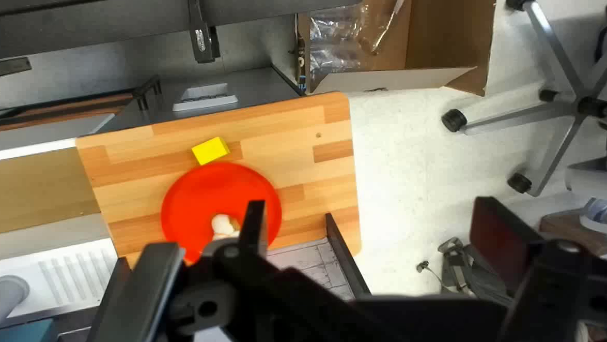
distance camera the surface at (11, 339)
approximately 59.5 cm
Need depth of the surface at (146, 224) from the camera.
approximately 59.8 cm
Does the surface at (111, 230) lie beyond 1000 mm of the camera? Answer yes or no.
no
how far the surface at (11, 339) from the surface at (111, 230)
approximately 23.1 cm
